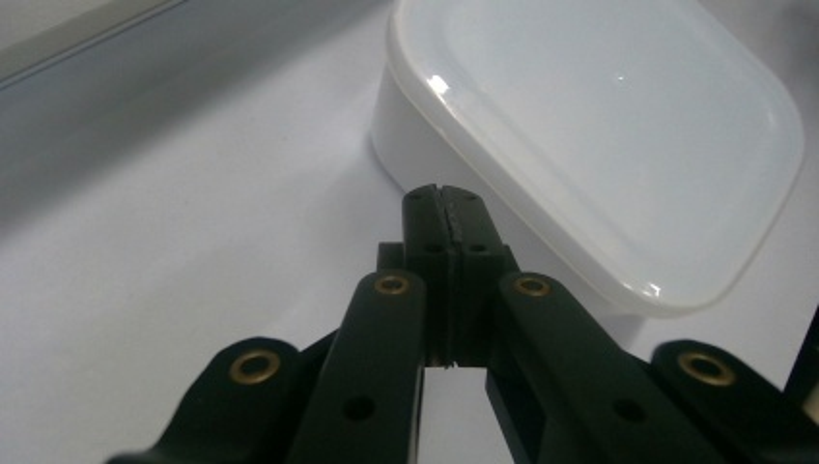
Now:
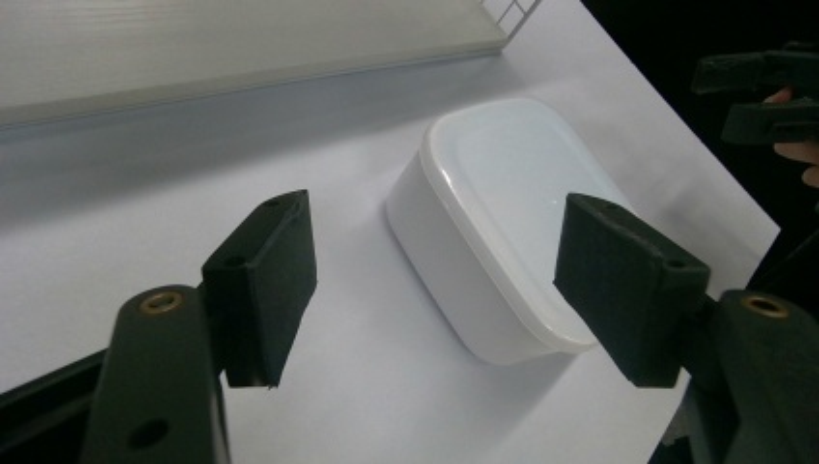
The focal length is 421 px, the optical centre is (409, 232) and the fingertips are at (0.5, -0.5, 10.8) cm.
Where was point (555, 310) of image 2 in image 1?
[640, 257]
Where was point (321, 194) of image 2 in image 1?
[282, 144]
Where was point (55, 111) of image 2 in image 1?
out of view
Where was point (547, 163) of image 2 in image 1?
[597, 16]
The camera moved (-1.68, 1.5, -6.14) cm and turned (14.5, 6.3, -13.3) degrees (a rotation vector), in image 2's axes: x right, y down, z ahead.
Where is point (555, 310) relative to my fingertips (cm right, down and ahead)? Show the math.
Match in image 1: (640, 257)
Lens distortion: small
Without the rotation = (640, 257) rotated by (-14.5, -6.3, 13.3) degrees = (571, 412)
Shift in y = 412 - 310 = 102 px
Pixels from centre = 412 - 232 = 180 px
Depth = (focal length * move down - pixels from centre * move ahead) / shift = (421 * 1.5 - 180 * (-6.14)) / 102 = (631.5 - (-1105.2)) / 102 = 1736.7 / 102 = 17.0 cm
Right of the camera = (x - centre x) * depth / focal length = (555 - 409) * 17.0 / 421 = 5.9 cm
Down from the camera = (y - centre y) * depth / focal length = (310 - 232) * 17.0 / 421 = 3.1 cm
From the fingertips = (right, down, depth) - fingertips = (5.9, 3.1, 17.0) - (0.5, -0.5, 10.8) = (5.4, 3.6, 6.2) cm
Between the fingers? no
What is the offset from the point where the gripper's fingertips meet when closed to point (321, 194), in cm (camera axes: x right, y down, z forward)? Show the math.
Match in image 1: (282, 144)
Lens distortion: small
Without the rotation = (282, 144) rotated by (-14.5, -6.3, 13.3) degrees = (246, 217)
Shift in x = 246 - 321 = -75 px
Pixels from centre = 246 - 409 = -163 px
Depth = (focal length * move right - pixels from centre * move ahead) / shift = (421 * (-1.68) - (-163) * (-6.14)) / (-75) = (-707.28 - 1000.82) / (-75) = -1708.1 / (-75) = 22.8 cm
Right of the camera = (x - centre x) * depth / focal length = (321 - 409) * 22.8 / 421 = -4.8 cm
Down from the camera = (y - centre y) * depth / focal length = (194 - 232) * 22.8 / 421 = -2.1 cm
From the fingertips = (right, down, depth) - fingertips = (-4.8, -2.1, 22.8) - (0.5, -0.5, 10.8) = (-5.3, -1.6, 12.0) cm
Between the fingers? no
